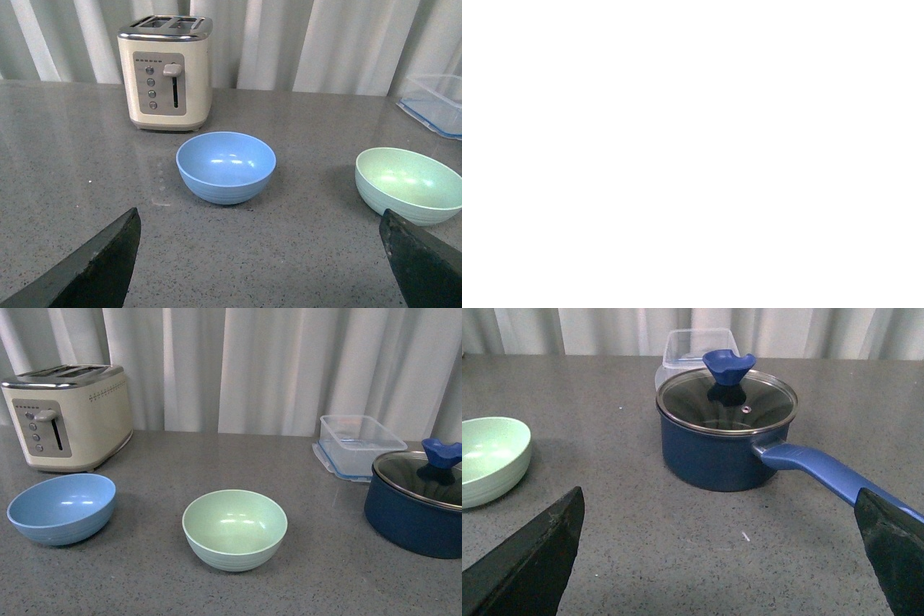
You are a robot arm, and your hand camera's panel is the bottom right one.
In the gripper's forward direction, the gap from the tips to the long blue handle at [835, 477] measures 12cm.
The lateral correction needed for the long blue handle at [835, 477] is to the right.
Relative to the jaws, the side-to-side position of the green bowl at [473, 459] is 27cm to the left.
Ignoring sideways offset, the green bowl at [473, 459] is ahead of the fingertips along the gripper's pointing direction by 25cm.
